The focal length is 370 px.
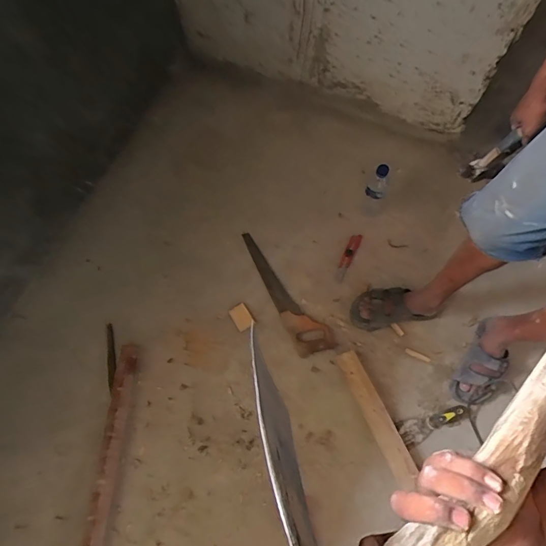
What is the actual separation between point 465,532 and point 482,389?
0.869m

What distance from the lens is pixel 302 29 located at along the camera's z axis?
3.715 ft

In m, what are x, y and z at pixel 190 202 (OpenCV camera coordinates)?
(-0.262, -0.224, 1.192)

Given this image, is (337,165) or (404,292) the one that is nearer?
(404,292)

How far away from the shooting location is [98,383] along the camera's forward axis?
3.444ft

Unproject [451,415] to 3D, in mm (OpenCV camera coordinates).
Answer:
(479, 384, 1007)

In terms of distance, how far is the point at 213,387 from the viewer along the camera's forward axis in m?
1.060

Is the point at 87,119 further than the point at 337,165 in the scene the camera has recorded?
No

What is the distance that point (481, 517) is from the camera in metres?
0.262

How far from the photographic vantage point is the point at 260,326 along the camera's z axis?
1112 mm

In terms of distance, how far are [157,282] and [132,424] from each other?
19.89 inches

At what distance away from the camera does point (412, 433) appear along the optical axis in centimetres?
101.0

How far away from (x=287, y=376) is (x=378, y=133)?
2.851 feet

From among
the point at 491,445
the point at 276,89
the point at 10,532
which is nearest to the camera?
the point at 491,445

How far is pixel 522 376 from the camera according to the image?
104.6cm

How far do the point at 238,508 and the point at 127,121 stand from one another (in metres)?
1.111

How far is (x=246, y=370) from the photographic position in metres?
1.007

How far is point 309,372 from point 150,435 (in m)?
0.467

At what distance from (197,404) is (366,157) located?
0.962 metres

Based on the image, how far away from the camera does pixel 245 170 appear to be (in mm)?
1256

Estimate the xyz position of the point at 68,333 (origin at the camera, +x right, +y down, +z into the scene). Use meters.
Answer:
(-0.584, 0.173, 1.068)

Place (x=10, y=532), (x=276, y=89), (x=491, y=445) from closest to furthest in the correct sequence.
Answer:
(x=491, y=445)
(x=10, y=532)
(x=276, y=89)

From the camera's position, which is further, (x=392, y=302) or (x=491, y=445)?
(x=392, y=302)
